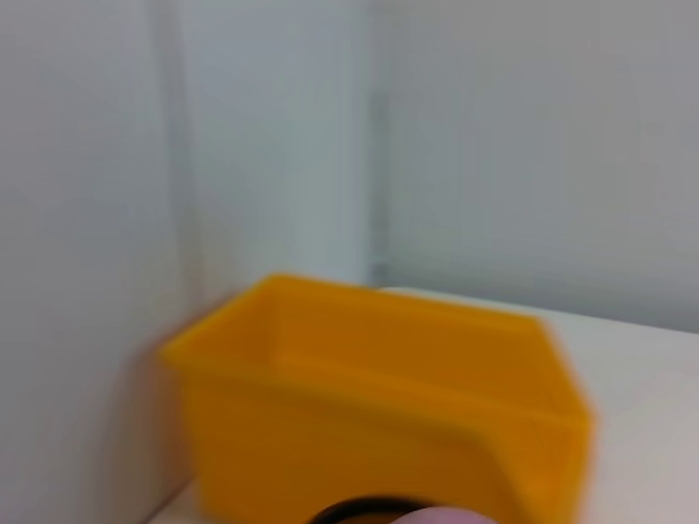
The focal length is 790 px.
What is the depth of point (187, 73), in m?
0.480
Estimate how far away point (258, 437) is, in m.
0.423
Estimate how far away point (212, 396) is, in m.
0.425
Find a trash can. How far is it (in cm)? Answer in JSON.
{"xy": [388, 409], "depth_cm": 37.7}
